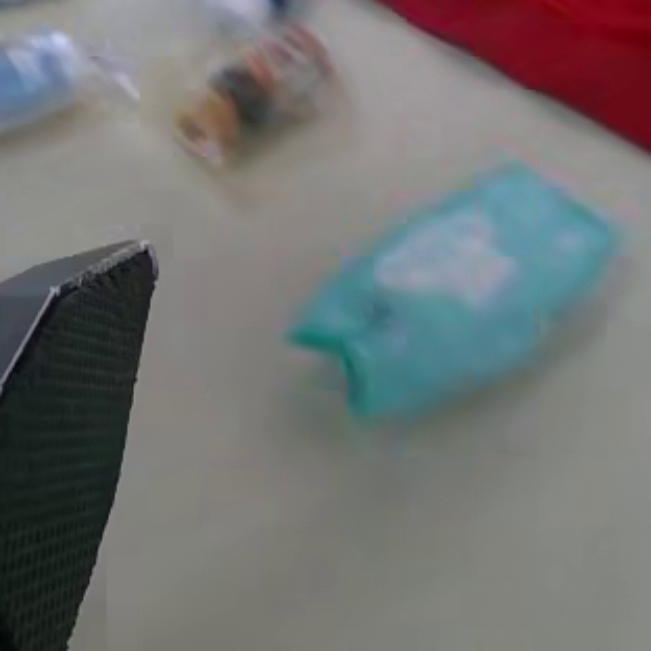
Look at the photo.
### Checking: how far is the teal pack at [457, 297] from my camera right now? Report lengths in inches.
8.8 in

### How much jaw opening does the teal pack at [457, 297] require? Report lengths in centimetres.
5.1 cm

